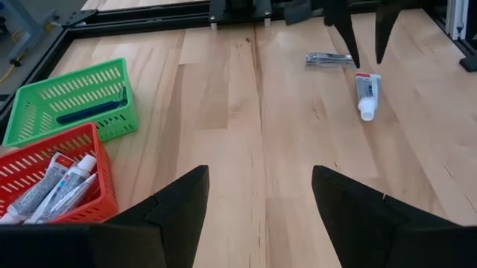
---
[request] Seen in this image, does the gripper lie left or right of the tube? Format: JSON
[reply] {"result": "right"}
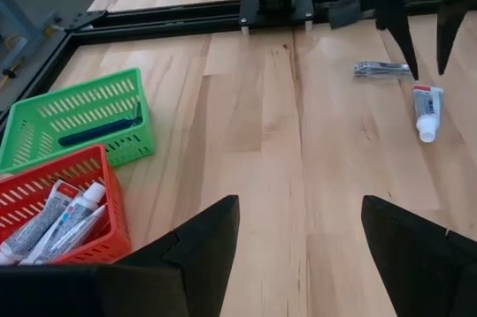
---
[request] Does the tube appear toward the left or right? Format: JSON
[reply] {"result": "left"}
